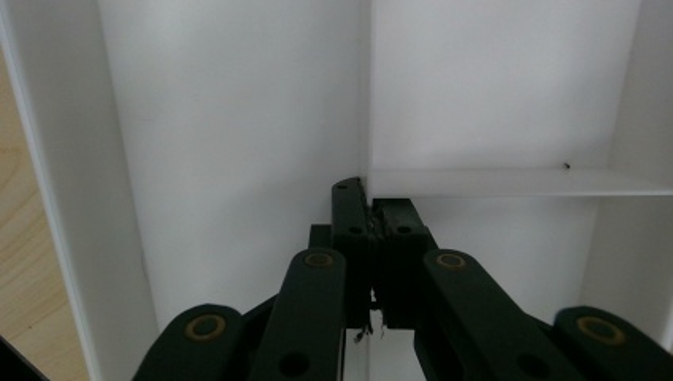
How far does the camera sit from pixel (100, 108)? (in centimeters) I'd say 9.9 centimeters.
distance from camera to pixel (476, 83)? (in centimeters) 10.0 centimeters from the camera.
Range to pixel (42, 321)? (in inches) Roughly 5.0 inches.
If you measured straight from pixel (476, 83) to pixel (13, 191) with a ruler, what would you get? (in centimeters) That's roughly 15.2 centimeters.
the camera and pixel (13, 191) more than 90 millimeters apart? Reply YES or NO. YES
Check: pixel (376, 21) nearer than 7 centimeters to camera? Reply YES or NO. NO
